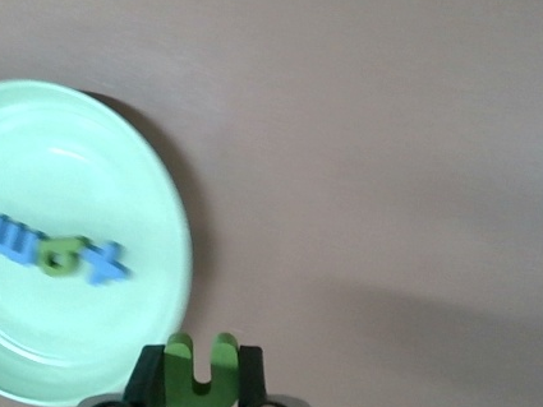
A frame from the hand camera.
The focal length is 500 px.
- the surface at (465, 92) distance from viewpoint (cm): 26.4
- viewer distance to the surface at (390, 405) (cm): 29.0
- camera depth of the surface at (349, 56) (cm): 27.0
- depth reading for the surface at (8, 41) (cm): 29.7
- the surface at (74, 38) z distance from camera (cm): 29.1
